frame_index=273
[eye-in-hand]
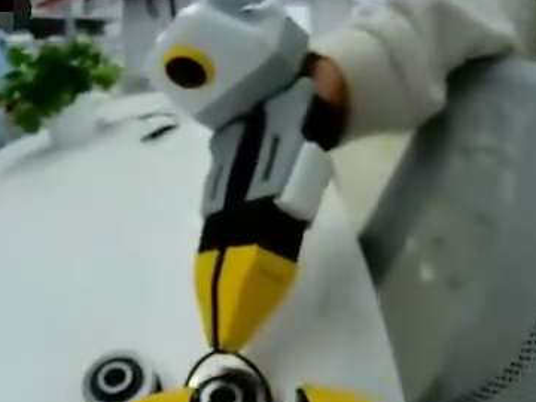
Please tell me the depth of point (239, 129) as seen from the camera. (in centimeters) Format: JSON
{"result_cm": 18.2}

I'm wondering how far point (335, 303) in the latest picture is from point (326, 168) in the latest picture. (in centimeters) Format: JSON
{"result_cm": 10.9}

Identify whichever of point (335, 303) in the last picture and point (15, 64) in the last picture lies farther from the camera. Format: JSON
{"result": "point (15, 64) in the last picture"}

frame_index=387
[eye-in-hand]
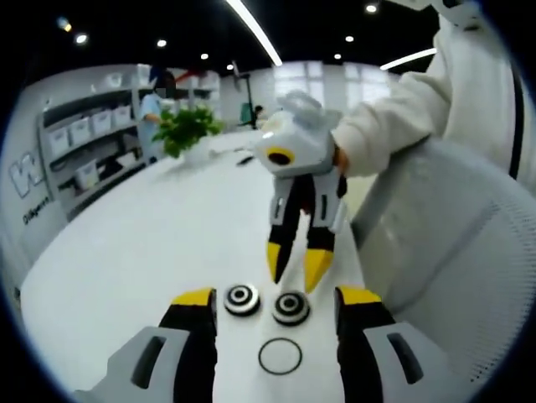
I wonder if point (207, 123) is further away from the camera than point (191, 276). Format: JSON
{"result": true}

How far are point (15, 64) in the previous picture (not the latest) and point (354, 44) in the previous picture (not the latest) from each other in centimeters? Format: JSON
{"result_cm": 81.0}

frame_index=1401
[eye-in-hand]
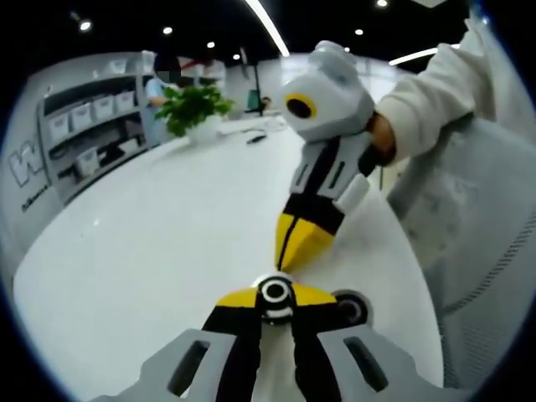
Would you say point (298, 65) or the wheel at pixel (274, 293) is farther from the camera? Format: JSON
{"result": "point (298, 65)"}

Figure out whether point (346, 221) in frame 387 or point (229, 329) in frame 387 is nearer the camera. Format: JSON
{"result": "point (229, 329) in frame 387"}

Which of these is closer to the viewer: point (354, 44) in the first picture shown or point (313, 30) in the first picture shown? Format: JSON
{"result": "point (354, 44) in the first picture shown"}

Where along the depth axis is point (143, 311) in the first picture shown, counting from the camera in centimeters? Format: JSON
{"result_cm": 19.8}

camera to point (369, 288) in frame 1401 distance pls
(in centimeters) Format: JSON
{"result_cm": 12.9}

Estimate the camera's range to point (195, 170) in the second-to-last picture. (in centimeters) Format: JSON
{"result_cm": 73.3}

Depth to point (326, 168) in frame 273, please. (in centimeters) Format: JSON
{"result_cm": 13.9}

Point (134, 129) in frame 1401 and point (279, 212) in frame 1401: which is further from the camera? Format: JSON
{"result": "point (134, 129) in frame 1401"}

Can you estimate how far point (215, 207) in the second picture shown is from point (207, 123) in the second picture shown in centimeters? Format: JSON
{"result_cm": 50.5}

